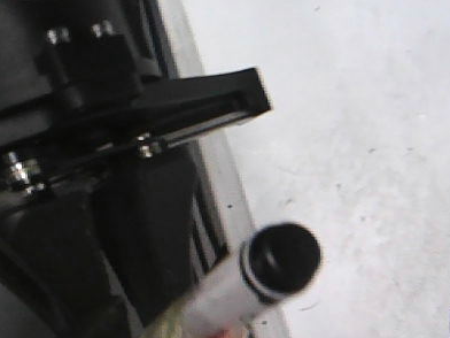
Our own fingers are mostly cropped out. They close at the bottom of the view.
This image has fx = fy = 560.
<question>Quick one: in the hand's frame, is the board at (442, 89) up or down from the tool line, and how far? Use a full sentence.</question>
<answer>The gripper's vertical error to the board at (442, 89), expressed in its own frame, is 0.010 meters up.</answer>
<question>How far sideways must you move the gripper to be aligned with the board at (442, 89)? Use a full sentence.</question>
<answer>With respect to the gripper tips, the lateral displacement of the board at (442, 89) is 0.080 meters to the right.</answer>
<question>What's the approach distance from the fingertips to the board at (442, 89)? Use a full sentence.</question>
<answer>Projected onto the approach axis, the distance from the fingertips to the board at (442, 89) comes to 0.200 meters.</answer>
